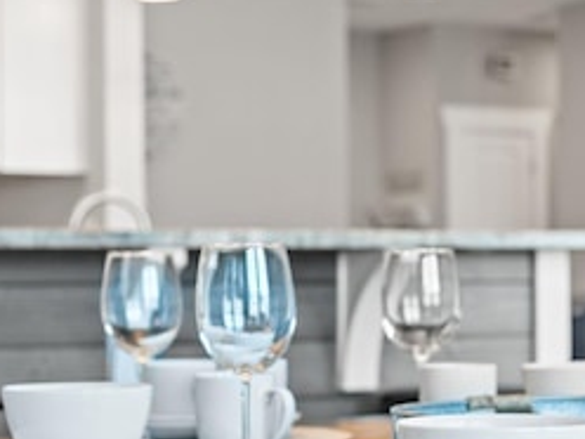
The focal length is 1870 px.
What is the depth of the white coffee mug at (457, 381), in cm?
218.2
